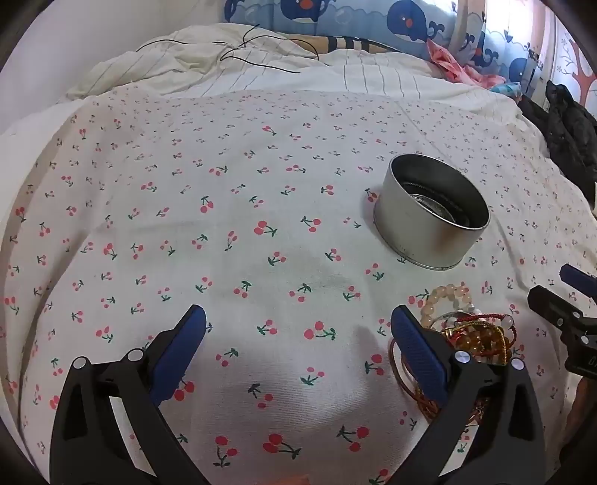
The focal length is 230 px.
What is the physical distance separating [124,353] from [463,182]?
311mm

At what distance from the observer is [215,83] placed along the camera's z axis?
476 mm

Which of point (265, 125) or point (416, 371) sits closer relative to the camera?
point (416, 371)

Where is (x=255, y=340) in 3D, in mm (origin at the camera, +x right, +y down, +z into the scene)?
(-24, 57, 126)

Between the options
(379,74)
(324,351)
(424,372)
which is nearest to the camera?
(424,372)

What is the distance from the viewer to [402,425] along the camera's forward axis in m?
0.08

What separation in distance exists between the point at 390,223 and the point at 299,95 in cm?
35.5

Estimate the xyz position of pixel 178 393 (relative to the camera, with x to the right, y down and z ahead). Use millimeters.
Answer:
(-66, 83, 95)

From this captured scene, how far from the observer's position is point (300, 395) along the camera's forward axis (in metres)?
0.10

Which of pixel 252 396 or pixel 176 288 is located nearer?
pixel 252 396

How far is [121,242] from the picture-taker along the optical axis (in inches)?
6.63

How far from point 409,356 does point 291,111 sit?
0.35m

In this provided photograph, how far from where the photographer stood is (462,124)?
0.36 metres

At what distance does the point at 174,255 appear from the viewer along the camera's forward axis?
166 mm

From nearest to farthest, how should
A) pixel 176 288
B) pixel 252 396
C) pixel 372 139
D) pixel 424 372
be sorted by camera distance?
pixel 424 372 → pixel 252 396 → pixel 176 288 → pixel 372 139

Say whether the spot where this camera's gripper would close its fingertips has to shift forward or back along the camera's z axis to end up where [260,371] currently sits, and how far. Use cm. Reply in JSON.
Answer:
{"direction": "back", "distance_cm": 2.2}

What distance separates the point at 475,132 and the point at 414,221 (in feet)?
1.40

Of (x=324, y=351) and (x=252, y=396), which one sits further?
(x=324, y=351)

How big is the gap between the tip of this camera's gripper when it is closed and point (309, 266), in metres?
0.04

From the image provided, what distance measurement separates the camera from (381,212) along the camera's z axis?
7.06 inches

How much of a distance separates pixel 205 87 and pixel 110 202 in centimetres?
45.4

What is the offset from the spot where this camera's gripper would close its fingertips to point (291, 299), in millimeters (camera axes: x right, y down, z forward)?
(-3, 2, 15)

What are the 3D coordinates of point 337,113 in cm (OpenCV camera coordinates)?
(6.5, -20.9, 32.5)

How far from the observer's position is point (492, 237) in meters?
0.18

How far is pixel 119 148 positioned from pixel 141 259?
0.23 meters

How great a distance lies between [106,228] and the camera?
17.2 cm

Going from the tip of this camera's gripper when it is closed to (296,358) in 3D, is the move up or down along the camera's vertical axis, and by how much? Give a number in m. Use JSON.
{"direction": "down", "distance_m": 0.029}
